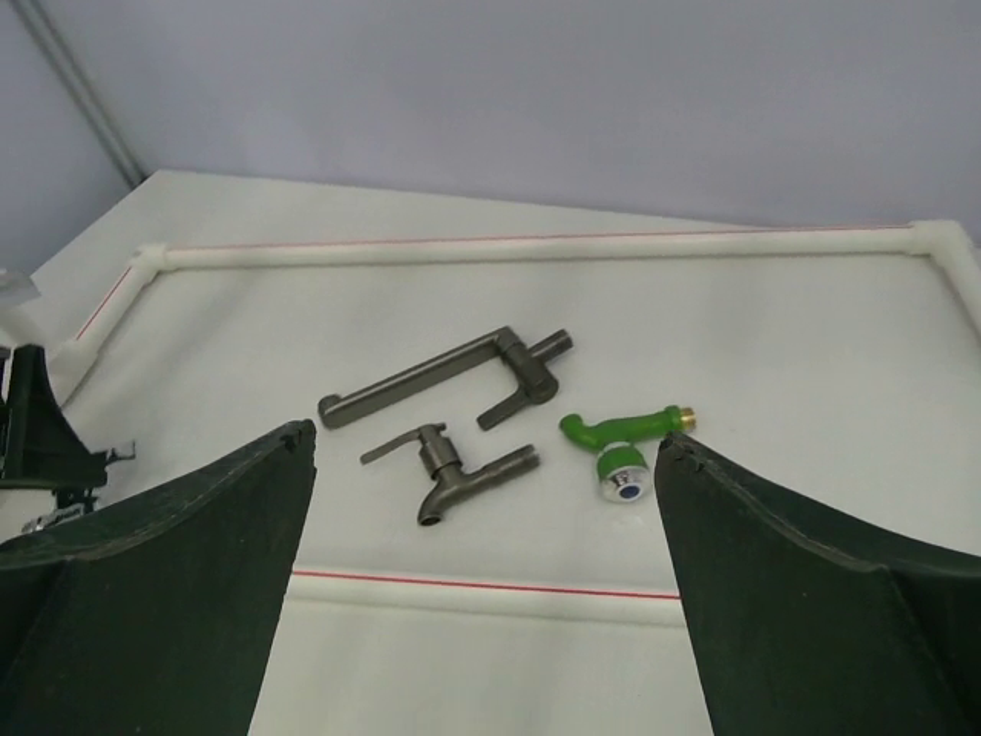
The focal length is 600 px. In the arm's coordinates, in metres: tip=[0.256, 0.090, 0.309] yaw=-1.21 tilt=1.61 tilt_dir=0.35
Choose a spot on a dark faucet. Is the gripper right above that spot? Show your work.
Dark faucet: pixel (454, 486)
Spot straight below the gripper: (553, 714)
Error right in the image ≈ -0.065 m
Error up in the image ≈ 0.153 m
Image right, in the arm's axes = (cos(yaw), sin(yaw)) = (cos(-1.21), sin(-1.21)) = (0.353, -0.936)
Image up, in the arm's axes = (-sin(yaw), cos(yaw)) = (0.936, 0.353)
Move = error right × image right + error up × image up = -0.065 × (0.353, -0.936) + 0.153 × (0.936, 0.353) = (0.120, 0.115) m
Target = tip + move = (0.256, 0.090) + (0.120, 0.115) = (0.376, 0.205) m
Distance to move = √(0.120² + 0.115²) = 0.166 m
Lined up (within 0.02 m)? 0.166 ≥ 0.02, so no
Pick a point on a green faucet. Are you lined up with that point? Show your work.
Green faucet: pixel (624, 474)
Spot straight below the gripper: (553, 714)
Error right in the image ≈ 0.062 m
Error up in the image ≈ 0.144 m
Image right, in the arm's axes = (cos(yaw), sin(yaw)) = (cos(-1.21), sin(-1.21)) = (0.353, -0.936)
Image up, in the arm's axes = (-sin(yaw), cos(yaw)) = (0.936, 0.353)
Move = error right × image right + error up × image up = 0.062 × (0.353, -0.936) + 0.144 × (0.936, 0.353) = (0.157, -0.007) m
Target = tip + move = (0.256, 0.090) + (0.157, -0.007) = (0.413, 0.083) m
Distance to move = √(0.157² + (-0.007)²) = 0.157 m
Lined up (within 0.02 m)? 0.157 ≥ 0.02, so no
